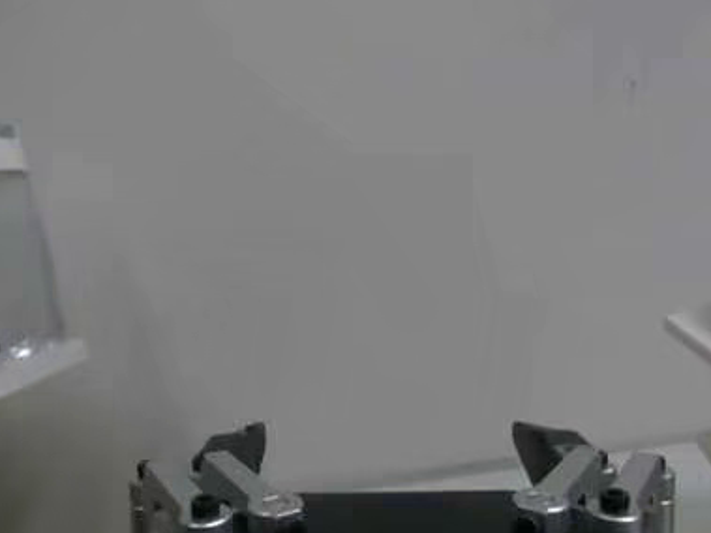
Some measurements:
**Question:** Estimate depth: point <312, 134>.
**Answer:** 0.584 m.

**Question:** Can you tell how far point <595, 278> is from the camera?
**Answer:** 0.558 m.

**Question:** Point <370, 17> — depth?
**Answer:** 0.565 m.

**Question:** Estimate depth: point <233, 254>.
**Answer:** 0.608 m.

**Question:** From this vantage point, how far off is point <222, 141>?
**Answer:** 0.598 m.

**Question:** Point <147, 89>: more than 1 m from the lens or not?
**Answer:** No.

**Question:** Report the point-to-point distance between point <548, 60> and point <312, 134>.
**Answer:** 0.221 m.

